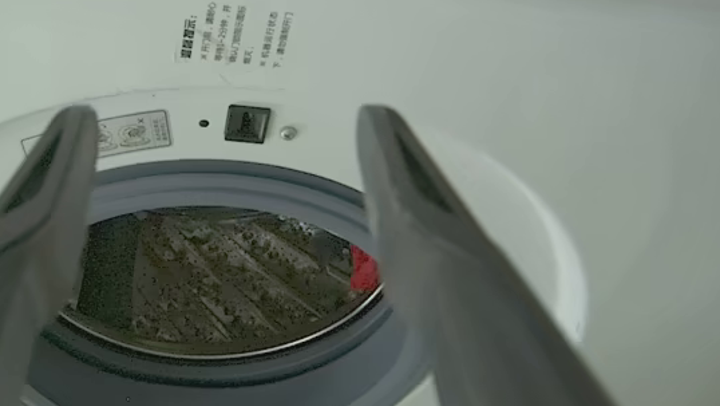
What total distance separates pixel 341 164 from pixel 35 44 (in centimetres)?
17.5

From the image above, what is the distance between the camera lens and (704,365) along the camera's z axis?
54.7 cm

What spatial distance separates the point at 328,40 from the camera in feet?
0.939

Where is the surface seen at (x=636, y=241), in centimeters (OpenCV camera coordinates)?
(15.3, 1.9, 42.4)

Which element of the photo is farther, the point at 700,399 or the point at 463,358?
the point at 700,399

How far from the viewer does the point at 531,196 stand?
38.3cm

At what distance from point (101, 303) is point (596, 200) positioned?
45.1 cm

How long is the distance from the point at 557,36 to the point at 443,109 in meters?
0.058

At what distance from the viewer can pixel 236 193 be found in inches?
14.55

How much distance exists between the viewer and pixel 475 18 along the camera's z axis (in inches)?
11.48

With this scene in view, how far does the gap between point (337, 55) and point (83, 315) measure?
1.403 feet

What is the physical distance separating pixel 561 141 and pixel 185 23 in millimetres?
197

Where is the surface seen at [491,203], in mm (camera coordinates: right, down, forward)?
(72, -2, 405)

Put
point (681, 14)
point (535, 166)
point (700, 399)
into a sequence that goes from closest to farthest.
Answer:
point (681, 14)
point (535, 166)
point (700, 399)

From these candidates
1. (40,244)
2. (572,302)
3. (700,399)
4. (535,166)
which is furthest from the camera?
(700,399)

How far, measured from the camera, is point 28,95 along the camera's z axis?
0.277 metres

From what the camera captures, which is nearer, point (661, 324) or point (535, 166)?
point (535, 166)

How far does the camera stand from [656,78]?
33.6 cm

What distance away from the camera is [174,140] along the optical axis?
0.337 m

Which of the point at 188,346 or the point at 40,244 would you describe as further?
the point at 188,346

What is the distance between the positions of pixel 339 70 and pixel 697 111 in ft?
0.596

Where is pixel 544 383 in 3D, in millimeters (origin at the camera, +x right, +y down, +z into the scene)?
(18, 18, 75)

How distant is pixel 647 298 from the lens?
0.469 meters
